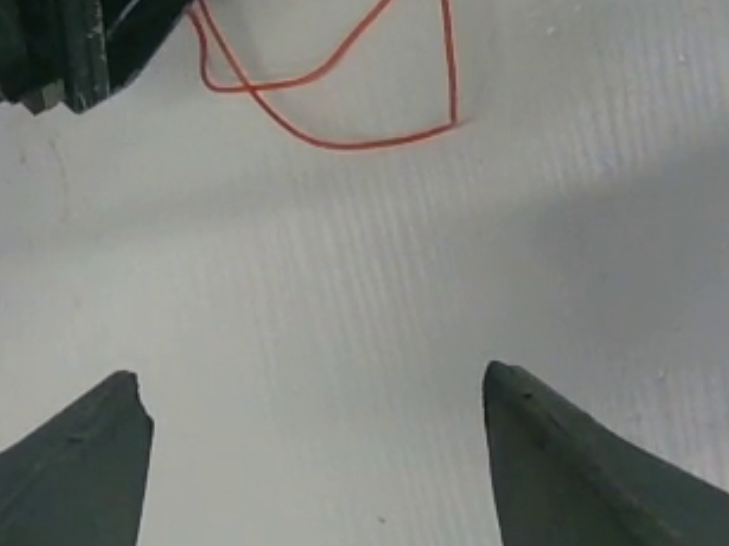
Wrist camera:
- What is the distance between the camera and the surface at (260, 309)?
A. 77.6cm
B. 31.3cm
C. 122.1cm
D. 49.3cm
- B
- What's the 3D distance the surface at (279, 229) to the surface at (670, 492)?
A. 12.9cm
B. 22.3cm
C. 7.5cm
D. 4.4cm
- B
- Estimate the camera's range to the surface at (288, 188).
A. 30.1cm
B. 109.1cm
C. 57.3cm
- A
